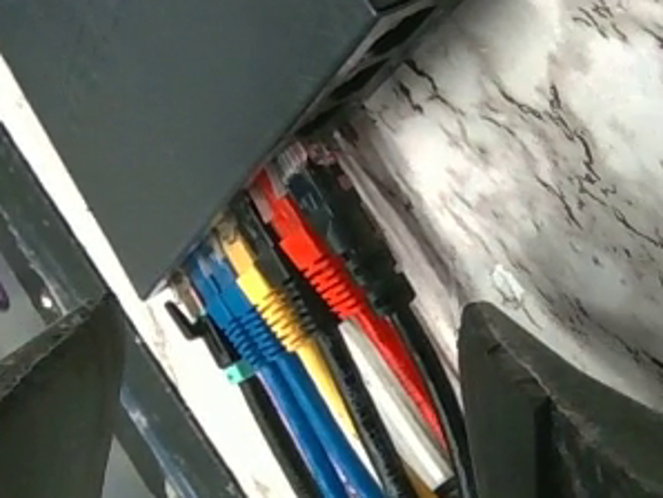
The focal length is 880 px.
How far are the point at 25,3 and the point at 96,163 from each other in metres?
0.044

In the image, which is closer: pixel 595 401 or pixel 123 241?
pixel 595 401

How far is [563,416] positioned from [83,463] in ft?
0.210

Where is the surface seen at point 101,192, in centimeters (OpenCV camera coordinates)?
(-6.3, -1.6, 23.7)

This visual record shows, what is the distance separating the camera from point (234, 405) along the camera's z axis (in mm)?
308

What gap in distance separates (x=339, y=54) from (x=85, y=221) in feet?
0.820

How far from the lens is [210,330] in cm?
24.2

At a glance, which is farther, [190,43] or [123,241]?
[123,241]

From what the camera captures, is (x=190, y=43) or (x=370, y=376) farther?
(x=370, y=376)

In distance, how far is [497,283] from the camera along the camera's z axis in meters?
0.163

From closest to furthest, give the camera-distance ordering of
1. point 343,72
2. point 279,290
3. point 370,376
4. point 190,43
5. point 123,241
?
1. point 343,72
2. point 190,43
3. point 279,290
4. point 370,376
5. point 123,241

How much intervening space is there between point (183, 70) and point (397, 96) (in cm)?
4.1

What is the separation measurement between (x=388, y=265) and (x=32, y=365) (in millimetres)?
76

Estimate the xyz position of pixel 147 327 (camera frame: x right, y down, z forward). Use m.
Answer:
(-0.073, 0.031, 0.350)

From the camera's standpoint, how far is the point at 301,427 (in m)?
0.226

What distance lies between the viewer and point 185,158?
18.3cm

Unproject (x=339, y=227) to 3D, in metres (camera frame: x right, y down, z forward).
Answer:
(0.001, -0.004, 0.166)

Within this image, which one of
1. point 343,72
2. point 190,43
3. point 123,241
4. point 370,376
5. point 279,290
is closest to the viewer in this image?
point 343,72

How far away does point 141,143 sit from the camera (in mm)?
199

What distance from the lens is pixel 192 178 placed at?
0.186 meters

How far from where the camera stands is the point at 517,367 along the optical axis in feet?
0.354

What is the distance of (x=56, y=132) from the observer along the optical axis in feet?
0.803

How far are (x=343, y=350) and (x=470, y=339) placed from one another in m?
0.071
